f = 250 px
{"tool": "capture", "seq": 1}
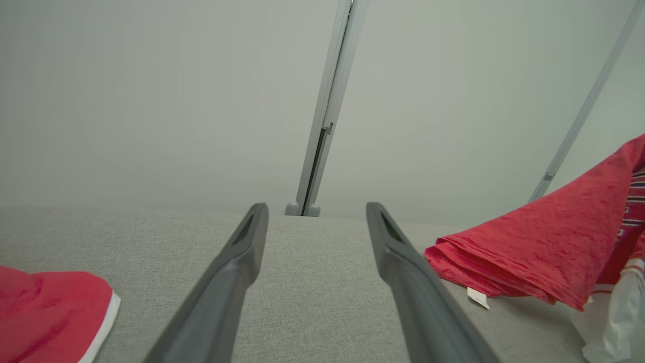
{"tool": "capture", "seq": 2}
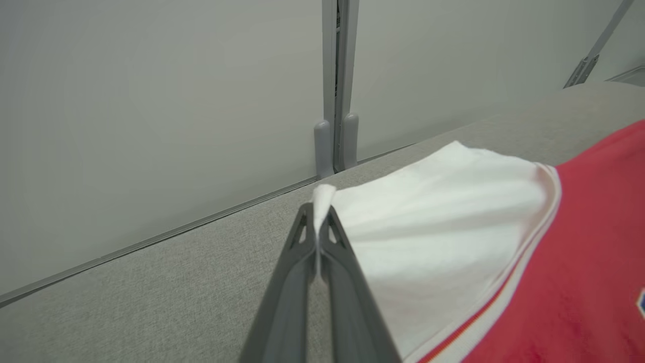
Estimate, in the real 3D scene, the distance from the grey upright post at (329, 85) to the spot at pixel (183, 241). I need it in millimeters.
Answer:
399
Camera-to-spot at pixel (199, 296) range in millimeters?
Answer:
179
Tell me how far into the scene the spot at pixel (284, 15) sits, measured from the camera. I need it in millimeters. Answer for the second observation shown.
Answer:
374
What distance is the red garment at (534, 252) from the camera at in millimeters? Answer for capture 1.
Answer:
328
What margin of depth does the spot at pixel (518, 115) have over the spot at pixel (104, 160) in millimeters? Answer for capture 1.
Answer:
284
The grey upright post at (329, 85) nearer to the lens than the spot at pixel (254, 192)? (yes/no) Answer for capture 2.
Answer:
Yes
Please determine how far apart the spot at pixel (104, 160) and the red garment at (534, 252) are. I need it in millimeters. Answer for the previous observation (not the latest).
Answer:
866
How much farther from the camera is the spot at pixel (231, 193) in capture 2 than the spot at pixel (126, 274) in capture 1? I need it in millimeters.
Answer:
316
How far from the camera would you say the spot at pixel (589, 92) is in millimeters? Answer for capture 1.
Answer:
892
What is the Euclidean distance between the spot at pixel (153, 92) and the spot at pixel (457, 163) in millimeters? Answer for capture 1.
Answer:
928
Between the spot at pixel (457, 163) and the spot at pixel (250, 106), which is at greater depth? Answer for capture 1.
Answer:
spot at pixel (457, 163)
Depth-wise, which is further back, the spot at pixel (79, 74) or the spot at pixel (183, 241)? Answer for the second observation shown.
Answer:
spot at pixel (79, 74)
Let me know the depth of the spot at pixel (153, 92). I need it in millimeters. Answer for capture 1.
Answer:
545
